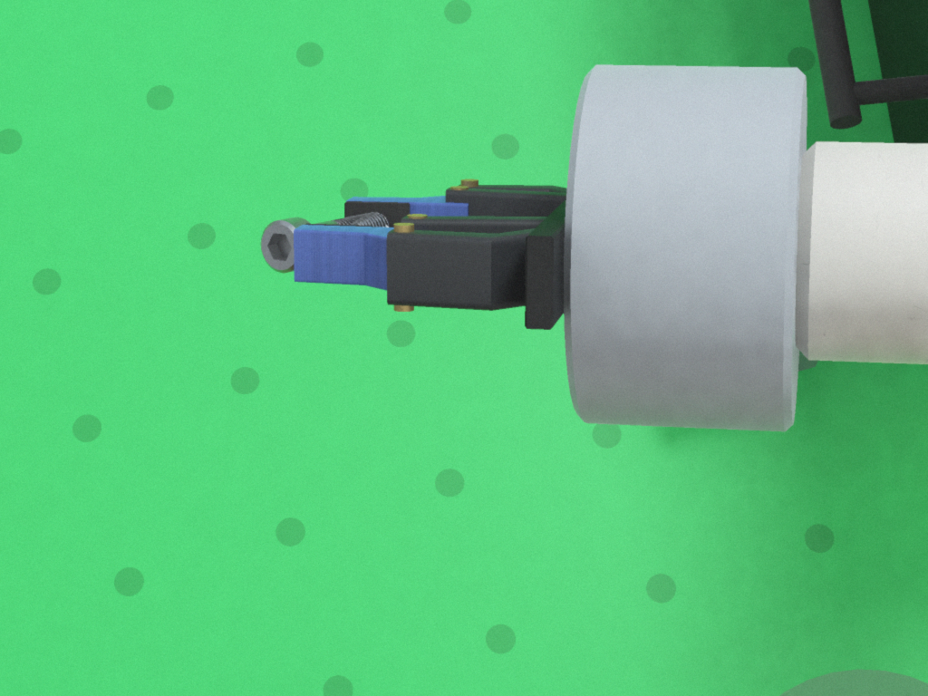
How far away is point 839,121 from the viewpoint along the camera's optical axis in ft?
2.46

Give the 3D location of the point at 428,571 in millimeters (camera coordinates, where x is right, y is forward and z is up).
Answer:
(-12, 774, -77)

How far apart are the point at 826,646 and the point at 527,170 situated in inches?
7.98

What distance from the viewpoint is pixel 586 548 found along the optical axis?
2.546 feet

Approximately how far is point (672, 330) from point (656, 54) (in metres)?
0.37

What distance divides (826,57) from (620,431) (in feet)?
0.49

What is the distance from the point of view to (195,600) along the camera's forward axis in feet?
2.53

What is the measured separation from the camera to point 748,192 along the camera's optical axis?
47.9 cm

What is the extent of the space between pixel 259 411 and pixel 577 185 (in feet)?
1.07

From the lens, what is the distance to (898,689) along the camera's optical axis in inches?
28.01

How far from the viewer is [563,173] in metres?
0.82

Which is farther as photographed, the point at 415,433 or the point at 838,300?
the point at 415,433

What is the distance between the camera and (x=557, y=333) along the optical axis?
80.2 cm

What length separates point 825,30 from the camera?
0.76m

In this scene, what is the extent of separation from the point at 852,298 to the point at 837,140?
342mm

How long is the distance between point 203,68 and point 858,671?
1.076 ft

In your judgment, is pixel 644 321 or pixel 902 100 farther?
pixel 902 100

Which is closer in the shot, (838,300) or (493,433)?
(838,300)

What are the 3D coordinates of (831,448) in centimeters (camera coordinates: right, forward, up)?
(12.9, 78.7, -3.5)

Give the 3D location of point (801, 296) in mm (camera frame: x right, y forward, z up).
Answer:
(75, 497, 11)

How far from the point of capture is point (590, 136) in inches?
19.29
